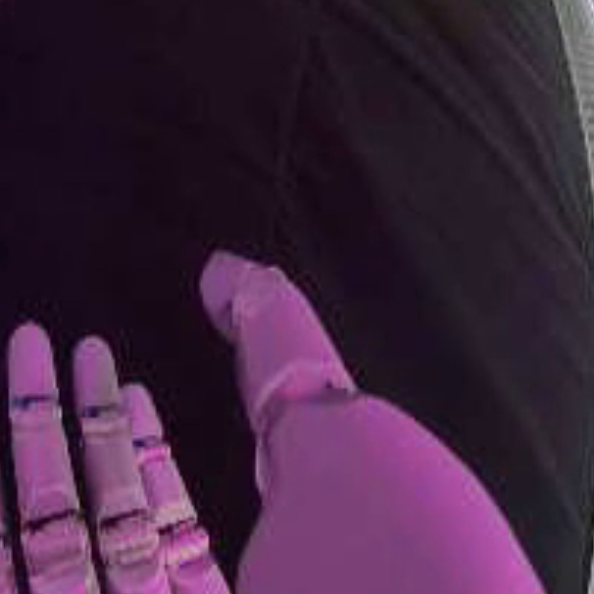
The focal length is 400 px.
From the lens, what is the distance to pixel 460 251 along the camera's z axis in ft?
2.82

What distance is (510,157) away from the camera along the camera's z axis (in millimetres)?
1045

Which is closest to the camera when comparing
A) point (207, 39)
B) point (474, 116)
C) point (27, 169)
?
point (27, 169)

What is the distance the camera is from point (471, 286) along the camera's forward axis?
85.9 cm

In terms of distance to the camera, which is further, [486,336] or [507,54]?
[507,54]

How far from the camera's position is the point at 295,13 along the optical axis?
0.78m

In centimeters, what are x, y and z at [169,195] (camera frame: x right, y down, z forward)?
(-18.8, -12.9, 58.3)

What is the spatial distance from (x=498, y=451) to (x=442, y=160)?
546 millimetres

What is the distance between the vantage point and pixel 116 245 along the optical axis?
20.85 inches

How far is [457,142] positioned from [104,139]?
2.523 ft

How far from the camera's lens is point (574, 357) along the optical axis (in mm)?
1073

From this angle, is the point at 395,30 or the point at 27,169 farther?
the point at 395,30

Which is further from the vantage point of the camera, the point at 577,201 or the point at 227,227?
the point at 577,201

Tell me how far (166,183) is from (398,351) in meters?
0.46

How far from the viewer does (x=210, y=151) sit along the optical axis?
2.065ft

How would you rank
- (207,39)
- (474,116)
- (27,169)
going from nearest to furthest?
(27,169)
(207,39)
(474,116)

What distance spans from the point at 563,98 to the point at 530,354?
981 millimetres

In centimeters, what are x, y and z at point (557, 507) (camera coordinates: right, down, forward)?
(76.4, 42.5, 92.7)

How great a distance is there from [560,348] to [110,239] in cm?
115.5

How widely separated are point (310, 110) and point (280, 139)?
0.09 m

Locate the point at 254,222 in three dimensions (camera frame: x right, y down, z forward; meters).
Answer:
(-0.067, -0.097, 0.637)

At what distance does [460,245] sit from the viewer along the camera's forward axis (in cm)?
86.1

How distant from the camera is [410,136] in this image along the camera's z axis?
0.85m
